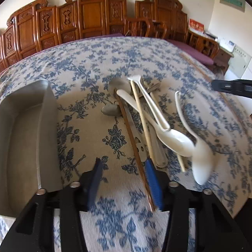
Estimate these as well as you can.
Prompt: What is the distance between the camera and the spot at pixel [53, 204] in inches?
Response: 2.3 in

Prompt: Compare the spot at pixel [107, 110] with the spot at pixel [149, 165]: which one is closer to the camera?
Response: The spot at pixel [149, 165]

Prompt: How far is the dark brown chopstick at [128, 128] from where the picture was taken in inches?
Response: 6.8 in

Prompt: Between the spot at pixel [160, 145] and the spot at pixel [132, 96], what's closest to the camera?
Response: The spot at pixel [160, 145]

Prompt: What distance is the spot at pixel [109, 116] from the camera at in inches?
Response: 7.3 in

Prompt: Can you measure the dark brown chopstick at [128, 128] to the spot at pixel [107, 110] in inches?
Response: 1.8 in

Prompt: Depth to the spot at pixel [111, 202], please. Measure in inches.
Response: 4.5 in

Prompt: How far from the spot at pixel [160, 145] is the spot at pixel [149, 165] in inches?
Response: 2.5 in

